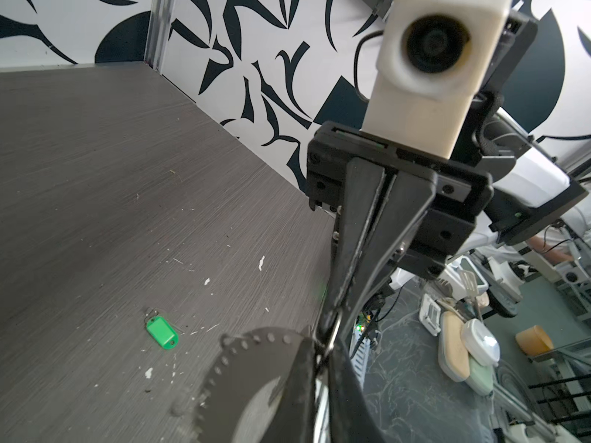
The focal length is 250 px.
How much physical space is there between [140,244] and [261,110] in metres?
0.478

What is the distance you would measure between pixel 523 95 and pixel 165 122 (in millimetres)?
815

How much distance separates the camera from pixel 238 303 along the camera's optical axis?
0.446 metres

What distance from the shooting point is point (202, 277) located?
443mm

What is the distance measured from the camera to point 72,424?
0.289 metres

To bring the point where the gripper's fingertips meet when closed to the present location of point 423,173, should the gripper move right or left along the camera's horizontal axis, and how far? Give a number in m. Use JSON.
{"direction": "right", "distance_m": 0.056}

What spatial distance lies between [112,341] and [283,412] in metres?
0.369

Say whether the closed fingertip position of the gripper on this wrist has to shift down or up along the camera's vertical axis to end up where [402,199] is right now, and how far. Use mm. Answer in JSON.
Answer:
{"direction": "up", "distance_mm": 57}

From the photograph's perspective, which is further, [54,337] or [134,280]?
[134,280]

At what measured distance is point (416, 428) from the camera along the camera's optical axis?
465mm

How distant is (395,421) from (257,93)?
78.6cm

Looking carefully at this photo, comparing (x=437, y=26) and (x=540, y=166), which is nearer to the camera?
(x=437, y=26)

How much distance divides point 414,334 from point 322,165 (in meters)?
0.625

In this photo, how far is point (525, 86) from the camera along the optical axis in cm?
47.0

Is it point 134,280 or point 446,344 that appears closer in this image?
point 134,280

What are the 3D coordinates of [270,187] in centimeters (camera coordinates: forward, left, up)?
(67.4, 6.3, 8.7)

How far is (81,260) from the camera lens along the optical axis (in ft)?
1.230

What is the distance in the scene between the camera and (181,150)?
0.592m

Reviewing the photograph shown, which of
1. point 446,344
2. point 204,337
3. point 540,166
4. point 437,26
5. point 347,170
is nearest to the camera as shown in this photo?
point 437,26

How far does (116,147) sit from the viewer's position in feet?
1.672

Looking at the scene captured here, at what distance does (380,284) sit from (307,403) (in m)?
0.085

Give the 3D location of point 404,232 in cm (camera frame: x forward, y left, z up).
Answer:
(10.7, -4.9, -0.5)

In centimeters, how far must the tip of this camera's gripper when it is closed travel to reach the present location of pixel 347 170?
8.0

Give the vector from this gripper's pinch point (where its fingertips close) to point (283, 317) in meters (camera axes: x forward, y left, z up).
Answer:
(0.377, 0.029, -0.118)

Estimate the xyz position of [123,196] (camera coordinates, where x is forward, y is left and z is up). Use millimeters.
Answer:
(458, 292, 41)

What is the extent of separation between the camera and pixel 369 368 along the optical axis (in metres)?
0.491

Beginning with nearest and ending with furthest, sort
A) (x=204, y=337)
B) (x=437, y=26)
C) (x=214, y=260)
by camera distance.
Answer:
(x=437, y=26)
(x=204, y=337)
(x=214, y=260)
